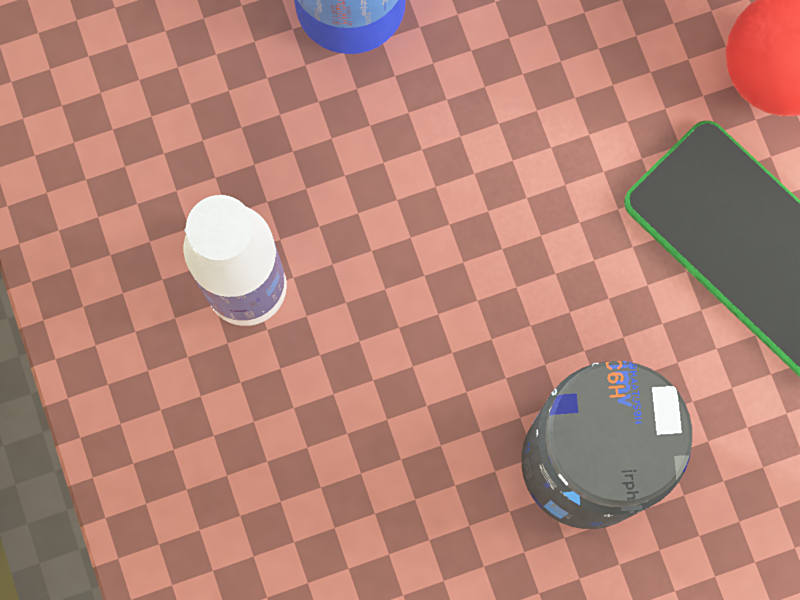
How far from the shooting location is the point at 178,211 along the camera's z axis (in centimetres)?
88.3

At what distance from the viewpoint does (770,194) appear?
876 millimetres

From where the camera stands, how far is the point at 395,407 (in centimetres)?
86.3

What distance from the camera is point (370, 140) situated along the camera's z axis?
2.922 ft

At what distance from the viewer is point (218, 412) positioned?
862mm

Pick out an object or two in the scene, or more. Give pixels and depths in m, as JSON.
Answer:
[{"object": "jar", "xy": [607, 445], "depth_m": 0.724}]

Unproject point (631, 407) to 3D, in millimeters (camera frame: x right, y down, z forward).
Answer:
(101, 47, 727)

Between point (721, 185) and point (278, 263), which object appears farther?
point (721, 185)

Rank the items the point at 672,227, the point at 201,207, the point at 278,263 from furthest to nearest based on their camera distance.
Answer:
the point at 672,227 > the point at 278,263 > the point at 201,207

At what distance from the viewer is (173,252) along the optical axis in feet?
2.884

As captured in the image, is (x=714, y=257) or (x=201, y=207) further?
(x=714, y=257)

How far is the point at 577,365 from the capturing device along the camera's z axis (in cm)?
86.7

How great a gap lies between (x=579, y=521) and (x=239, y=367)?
195 millimetres

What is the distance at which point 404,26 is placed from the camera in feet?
2.963

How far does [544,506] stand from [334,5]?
0.887 feet

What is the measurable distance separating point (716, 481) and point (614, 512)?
0.444ft

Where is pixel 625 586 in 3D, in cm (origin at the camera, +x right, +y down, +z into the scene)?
(11.4, 14.5, 84.5)

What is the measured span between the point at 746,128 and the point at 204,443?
0.332 m
